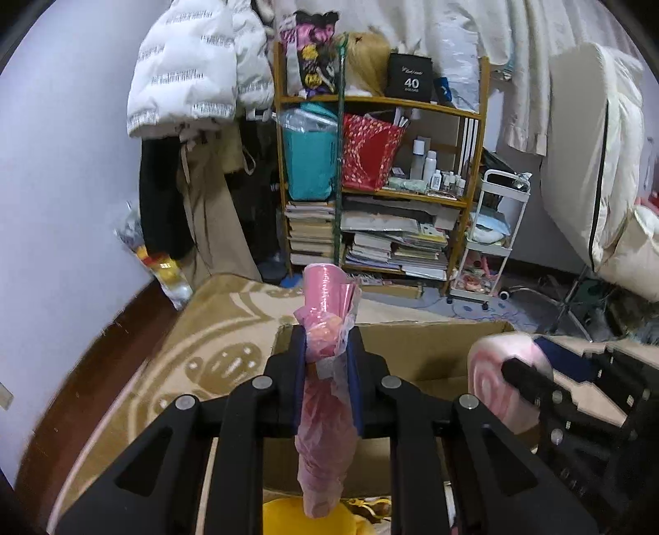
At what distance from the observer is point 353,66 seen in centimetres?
62.9

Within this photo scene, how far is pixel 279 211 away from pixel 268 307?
60.9 cm

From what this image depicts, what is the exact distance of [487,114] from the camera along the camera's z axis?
2.547 ft

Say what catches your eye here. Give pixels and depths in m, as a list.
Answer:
- open brown cardboard box (416, 350): 0.250 m
- beige patterned blanket (198, 350): 0.337 m

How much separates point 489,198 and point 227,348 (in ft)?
3.619

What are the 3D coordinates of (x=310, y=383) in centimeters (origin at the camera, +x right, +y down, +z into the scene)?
(-0.7, 4.9, 10.0)

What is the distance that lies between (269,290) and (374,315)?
204 mm

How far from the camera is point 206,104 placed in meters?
0.461

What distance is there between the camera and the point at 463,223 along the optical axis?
0.830m

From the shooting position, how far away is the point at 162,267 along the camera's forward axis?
0.841m

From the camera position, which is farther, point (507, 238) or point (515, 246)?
point (515, 246)

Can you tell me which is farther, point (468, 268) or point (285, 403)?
point (468, 268)

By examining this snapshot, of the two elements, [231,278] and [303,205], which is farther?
[303,205]

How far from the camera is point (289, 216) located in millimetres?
915

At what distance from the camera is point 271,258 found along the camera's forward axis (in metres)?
1.196

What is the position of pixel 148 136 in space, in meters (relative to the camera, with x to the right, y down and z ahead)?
(-0.454, -0.336, 0.464)

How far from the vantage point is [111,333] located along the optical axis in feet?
2.499

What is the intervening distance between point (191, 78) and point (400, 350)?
0.687 m
